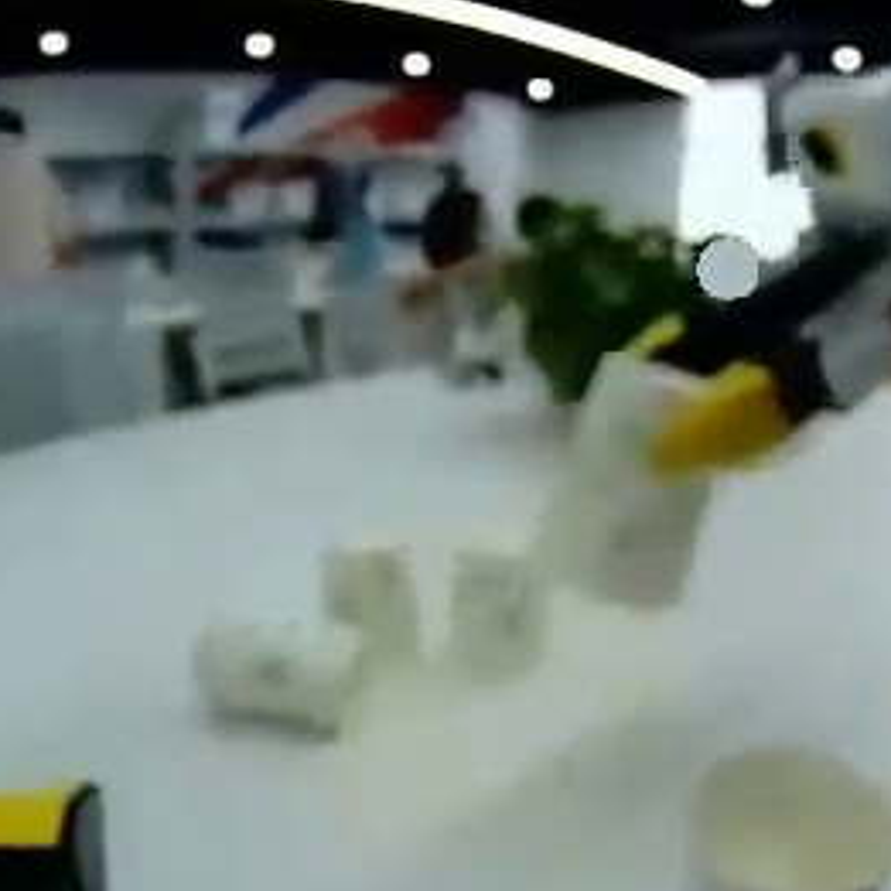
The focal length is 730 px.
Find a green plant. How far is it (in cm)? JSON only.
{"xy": [595, 281], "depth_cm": 77.5}
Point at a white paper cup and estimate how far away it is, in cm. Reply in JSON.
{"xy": [793, 834], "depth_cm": 19.3}
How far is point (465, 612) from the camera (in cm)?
43.0
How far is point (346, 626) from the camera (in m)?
0.43
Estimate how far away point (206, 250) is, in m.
4.85
